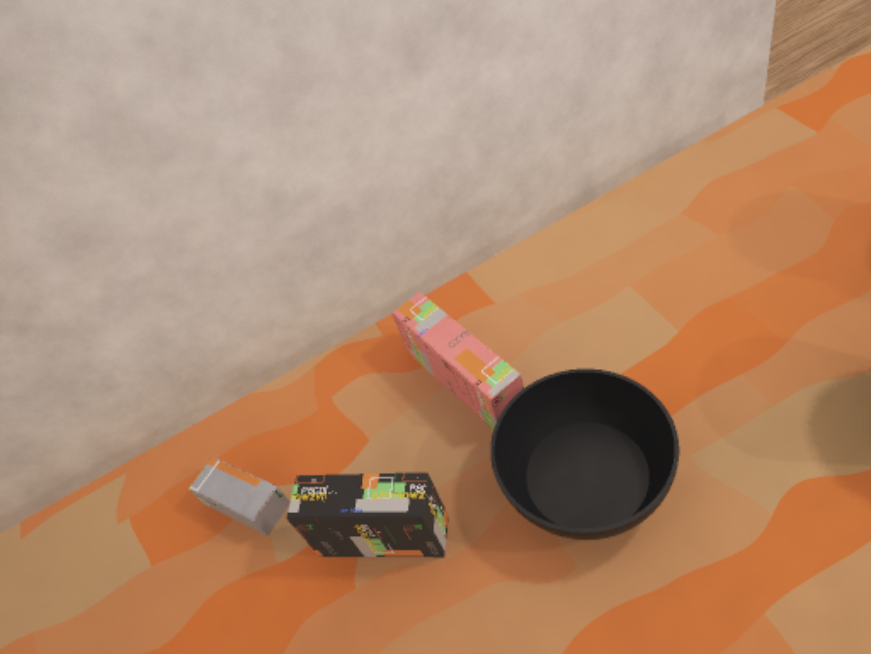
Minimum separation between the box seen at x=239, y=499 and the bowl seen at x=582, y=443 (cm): 14.0
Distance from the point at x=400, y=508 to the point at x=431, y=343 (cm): 12.0
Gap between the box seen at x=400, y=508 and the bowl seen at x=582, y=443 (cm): 3.5
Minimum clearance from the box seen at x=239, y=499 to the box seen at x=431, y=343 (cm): 12.8
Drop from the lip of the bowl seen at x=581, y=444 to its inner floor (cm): 3.5
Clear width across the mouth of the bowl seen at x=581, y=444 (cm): 9.9
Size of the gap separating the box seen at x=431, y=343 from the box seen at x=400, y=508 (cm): 6.1
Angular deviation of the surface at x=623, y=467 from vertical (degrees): 90
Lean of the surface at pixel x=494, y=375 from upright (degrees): 90
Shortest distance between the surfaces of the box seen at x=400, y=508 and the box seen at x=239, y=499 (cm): 2.9
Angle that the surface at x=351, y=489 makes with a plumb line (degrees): 90
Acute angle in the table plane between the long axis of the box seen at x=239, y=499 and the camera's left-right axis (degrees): 29
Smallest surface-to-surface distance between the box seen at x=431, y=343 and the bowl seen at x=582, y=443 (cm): 0.7
